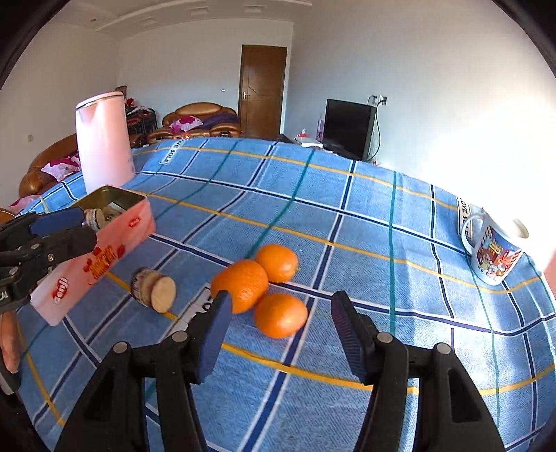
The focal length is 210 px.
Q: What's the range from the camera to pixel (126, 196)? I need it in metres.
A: 0.250 m
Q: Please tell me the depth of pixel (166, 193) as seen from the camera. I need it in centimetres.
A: 32.7 cm
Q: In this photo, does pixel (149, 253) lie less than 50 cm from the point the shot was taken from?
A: yep
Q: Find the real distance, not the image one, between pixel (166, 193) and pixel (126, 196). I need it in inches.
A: 3.3 in
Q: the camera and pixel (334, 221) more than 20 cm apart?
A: yep
